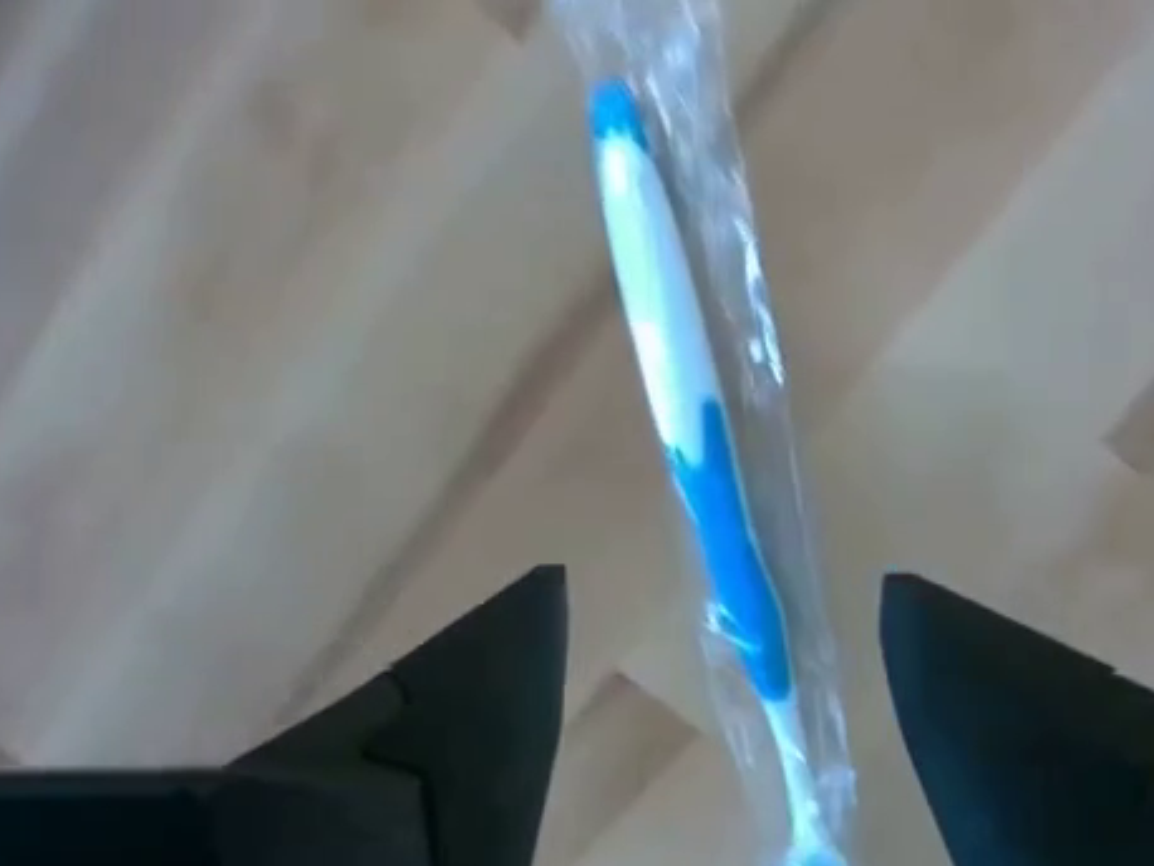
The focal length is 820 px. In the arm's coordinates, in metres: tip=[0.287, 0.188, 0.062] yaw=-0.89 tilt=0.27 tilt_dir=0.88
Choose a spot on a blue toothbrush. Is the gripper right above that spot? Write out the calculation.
Blue toothbrush: pixel (684, 429)
Spot straight below the gripper: (720, 542)
Error right in the picture ≈ -0.007 m
Error up in the picture ≈ 0.022 m
Picture right, in the arm's axes = (cos(yaw), sin(yaw)) = (cos(-0.89), sin(-0.89)) = (0.629, -0.777)
Picture up, in the arm's axes = (-sin(yaw), cos(yaw)) = (0.777, 0.629)
Move = error right · picture right + error up · picture up = -0.007 · (0.629, -0.777) + 0.022 · (0.777, 0.629) = (0.013, 0.019) m
New position = tip + move = (0.287, 0.188) + (0.013, 0.019) = (0.300, 0.207) m
Distance to move = √(0.013² + 0.019²) = 0.023 m
Lined up (within 0.02 m)? 0.023 ≥ 0.02, so no
